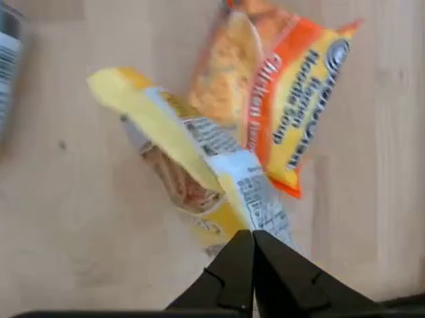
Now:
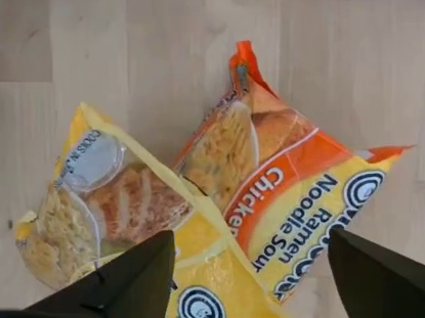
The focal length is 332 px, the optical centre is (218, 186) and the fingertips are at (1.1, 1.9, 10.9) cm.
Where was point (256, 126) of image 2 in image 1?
[255, 25]
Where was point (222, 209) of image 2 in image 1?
[245, 96]
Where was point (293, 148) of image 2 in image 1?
[284, 35]
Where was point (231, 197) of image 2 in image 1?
[249, 84]
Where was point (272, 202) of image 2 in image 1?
[278, 81]
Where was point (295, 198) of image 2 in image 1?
[293, 74]
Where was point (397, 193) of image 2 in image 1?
[363, 80]
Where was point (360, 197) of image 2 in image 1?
[337, 61]
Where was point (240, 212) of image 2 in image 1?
[258, 93]
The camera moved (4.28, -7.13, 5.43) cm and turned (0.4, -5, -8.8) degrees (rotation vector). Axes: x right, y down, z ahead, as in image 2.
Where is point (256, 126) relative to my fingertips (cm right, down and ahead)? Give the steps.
In image 1: (255, 25)
Lens distortion: small
With the camera's turn undone = (255, 25) rotated by (-0.4, 5, 8.8) degrees = (309, 35)
Disparity in y = 35 - 126 = -91 px
Pixels from centre = 35 - 186 = -151 px
Depth = (focal length * move down - pixels from centre * move ahead) / disparity = (332 * (-7.13) - (-151) * 5.43) / (-91) = (-2367.16 - (-819.93)) / (-91) = -1547.23 / (-91) = 17.0 cm
Right of the camera = (x - centre x) * depth / focal length = (256 - 218) * 17.0 / 332 = 1.9 cm
Down from the camera = (y - centre y) * depth / focal length = (126 - 186) * 17.0 / 332 = -3.1 cm
From the fingertips = (right, down, depth) - fingertips = (1.9, -3.1, 17.0) - (1.1, 1.9, 10.9) = (0.8, -5.0, 6.1) cm
Between the fingers? no
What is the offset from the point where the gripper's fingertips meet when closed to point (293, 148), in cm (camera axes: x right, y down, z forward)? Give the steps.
In image 1: (284, 35)
Lens distortion: small
With the camera's turn undone = (284, 35) rotated by (-0.4, 5, 8.8) degrees = (337, 48)
Disparity in y = 48 - 148 = -100 px
Pixels from centre = 48 - 186 = -138 px
Depth = (focal length * move down - pixels from centre * move ahead) / disparity = (332 * (-7.13) - (-138) * 5.43) / (-100) = (-2367.16 - (-749.34)) / (-100) = -1617.82 / (-100) = 16.2 cm
Right of the camera = (x - centre x) * depth / focal length = (293 - 218) * 16.2 / 332 = 3.7 cm
Down from the camera = (y - centre y) * depth / focal length = (148 - 186) * 16.2 / 332 = -1.9 cm
From the fingertips = (right, down, depth) - fingertips = (3.7, -1.9, 16.2) - (1.1, 1.9, 10.9) = (2.6, -3.8, 5.3) cm
Between the fingers? no
